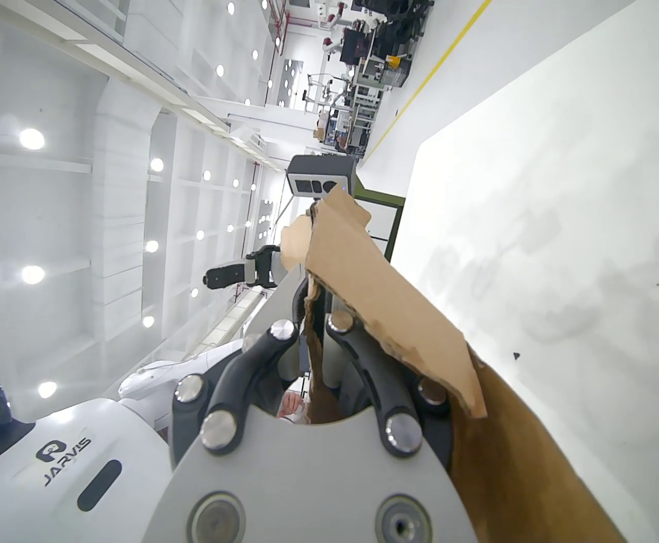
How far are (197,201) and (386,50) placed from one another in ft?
13.906

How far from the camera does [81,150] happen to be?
125.79 inches

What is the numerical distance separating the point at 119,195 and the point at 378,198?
443.5 cm

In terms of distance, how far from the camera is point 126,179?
12.188 ft

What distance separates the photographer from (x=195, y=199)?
194.24 inches

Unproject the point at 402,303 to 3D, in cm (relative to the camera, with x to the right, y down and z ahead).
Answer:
(2.7, 1.7, 8.5)

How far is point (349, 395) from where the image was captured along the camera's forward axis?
0.083 m

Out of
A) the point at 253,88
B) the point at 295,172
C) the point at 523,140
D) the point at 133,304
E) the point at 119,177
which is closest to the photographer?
the point at 295,172

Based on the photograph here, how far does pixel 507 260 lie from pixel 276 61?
720.9 centimetres

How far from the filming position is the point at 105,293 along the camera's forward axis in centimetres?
361.0

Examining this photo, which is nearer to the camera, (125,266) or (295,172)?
(295,172)

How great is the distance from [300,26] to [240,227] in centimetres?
496.7

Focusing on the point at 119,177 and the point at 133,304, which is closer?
the point at 119,177

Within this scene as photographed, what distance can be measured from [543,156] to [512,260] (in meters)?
0.113

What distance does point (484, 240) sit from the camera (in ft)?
1.039

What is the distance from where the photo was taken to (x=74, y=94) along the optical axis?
9.689 ft

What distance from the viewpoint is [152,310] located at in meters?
4.402

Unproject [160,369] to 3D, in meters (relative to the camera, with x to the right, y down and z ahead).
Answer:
(-0.356, 0.247, 0.503)

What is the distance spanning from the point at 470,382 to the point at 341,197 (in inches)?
3.76

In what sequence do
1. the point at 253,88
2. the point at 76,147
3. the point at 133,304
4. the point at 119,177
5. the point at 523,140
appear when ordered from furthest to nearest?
the point at 253,88, the point at 133,304, the point at 119,177, the point at 76,147, the point at 523,140

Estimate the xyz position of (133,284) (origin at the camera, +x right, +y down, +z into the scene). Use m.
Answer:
(-3.314, 0.504, 4.041)

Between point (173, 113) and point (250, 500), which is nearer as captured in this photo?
point (250, 500)

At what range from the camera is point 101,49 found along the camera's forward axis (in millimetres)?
2579
